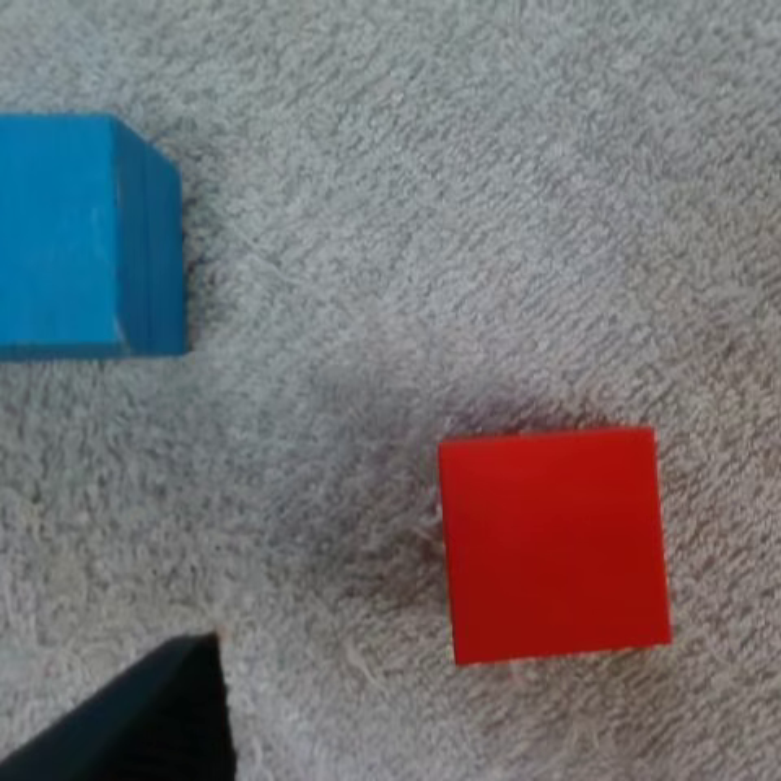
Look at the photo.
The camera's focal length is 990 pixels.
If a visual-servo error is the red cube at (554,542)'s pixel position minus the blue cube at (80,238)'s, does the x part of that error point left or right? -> Right.
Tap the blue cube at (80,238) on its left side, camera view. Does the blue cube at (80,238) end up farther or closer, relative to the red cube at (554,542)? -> Closer.
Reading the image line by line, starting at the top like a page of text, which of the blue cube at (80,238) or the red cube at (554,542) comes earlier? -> The blue cube.
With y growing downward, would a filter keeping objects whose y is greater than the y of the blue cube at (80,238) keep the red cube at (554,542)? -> Yes.
